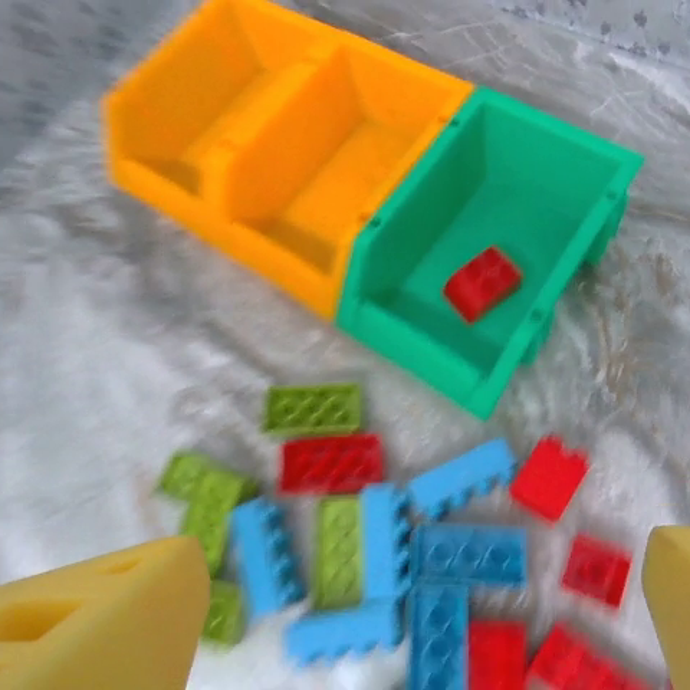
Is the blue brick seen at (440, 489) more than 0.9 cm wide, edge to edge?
yep

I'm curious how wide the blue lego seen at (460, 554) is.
3.3 cm

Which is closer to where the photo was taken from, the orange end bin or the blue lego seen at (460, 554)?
the blue lego

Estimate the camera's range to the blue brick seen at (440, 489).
32.6 cm

